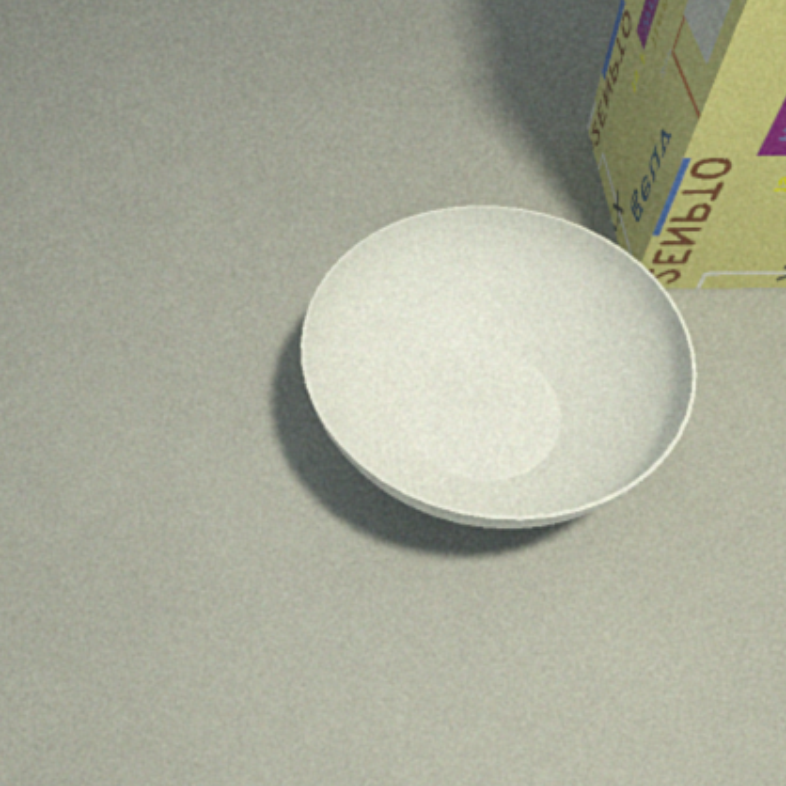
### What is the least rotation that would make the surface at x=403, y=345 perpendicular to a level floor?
52 deg.

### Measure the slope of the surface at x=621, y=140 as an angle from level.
90 deg.

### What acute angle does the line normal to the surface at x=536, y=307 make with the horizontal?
47 deg.

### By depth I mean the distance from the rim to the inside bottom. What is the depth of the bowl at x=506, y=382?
44 mm.

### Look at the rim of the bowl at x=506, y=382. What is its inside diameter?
128 mm.

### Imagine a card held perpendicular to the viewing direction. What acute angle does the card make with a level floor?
33 deg.

